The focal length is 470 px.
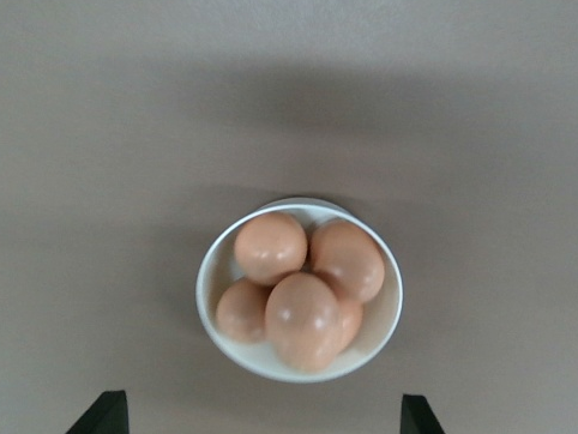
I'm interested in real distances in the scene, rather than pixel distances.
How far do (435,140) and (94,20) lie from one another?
0.205 m

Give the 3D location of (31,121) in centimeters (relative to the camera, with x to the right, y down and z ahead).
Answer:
(-15.5, -5.7, 28.3)

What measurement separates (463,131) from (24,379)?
14.44 inches

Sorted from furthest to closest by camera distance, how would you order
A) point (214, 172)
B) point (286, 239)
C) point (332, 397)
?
point (332, 397)
point (214, 172)
point (286, 239)

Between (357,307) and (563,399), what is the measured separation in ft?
0.650

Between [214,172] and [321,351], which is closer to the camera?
[321,351]

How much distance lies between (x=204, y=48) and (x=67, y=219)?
0.144m

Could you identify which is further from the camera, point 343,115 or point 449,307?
point 449,307

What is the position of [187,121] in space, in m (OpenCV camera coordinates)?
(-0.060, -0.056, 0.278)

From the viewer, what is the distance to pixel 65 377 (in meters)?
0.356

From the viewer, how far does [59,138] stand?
0.286m

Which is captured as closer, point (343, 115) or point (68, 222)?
point (343, 115)

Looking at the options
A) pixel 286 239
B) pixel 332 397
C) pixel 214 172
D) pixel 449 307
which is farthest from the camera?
pixel 332 397

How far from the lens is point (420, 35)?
10.04 inches

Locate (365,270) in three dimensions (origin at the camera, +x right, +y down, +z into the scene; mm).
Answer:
(42, 30, 254)

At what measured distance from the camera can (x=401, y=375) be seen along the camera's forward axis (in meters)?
0.341

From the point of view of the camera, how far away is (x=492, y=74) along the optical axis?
0.854ft

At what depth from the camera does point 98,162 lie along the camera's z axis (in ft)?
0.954

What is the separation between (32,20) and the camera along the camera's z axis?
0.262 meters

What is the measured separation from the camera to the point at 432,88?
0.868 feet

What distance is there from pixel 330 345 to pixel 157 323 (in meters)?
0.141

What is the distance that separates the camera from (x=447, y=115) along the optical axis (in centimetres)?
27.0

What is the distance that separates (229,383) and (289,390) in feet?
0.152
